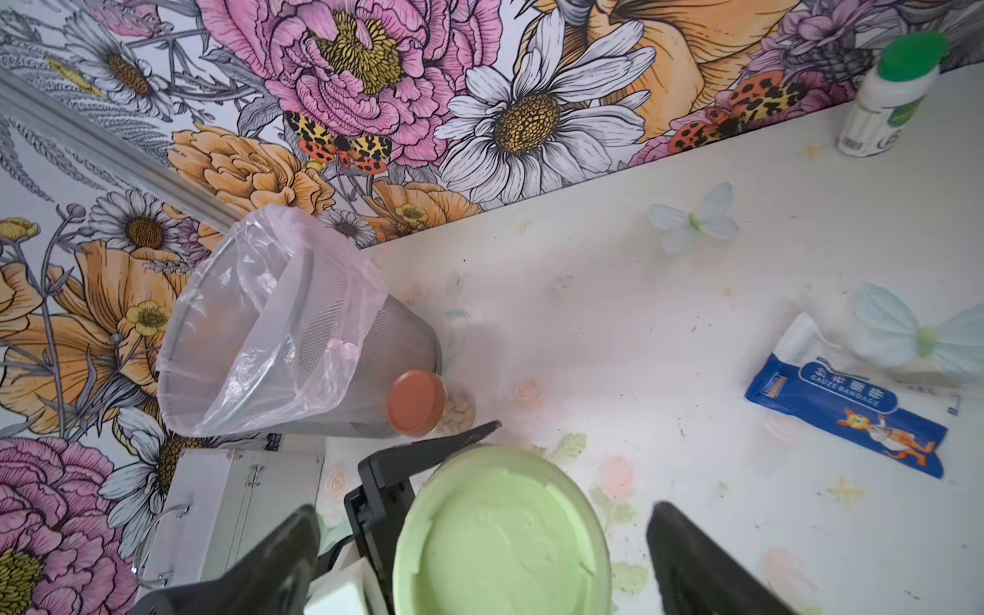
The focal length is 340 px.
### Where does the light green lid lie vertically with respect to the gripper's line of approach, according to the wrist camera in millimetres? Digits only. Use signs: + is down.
39

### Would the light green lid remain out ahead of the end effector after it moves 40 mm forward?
Nope

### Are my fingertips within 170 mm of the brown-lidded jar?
Nope

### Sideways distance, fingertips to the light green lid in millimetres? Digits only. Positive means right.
8

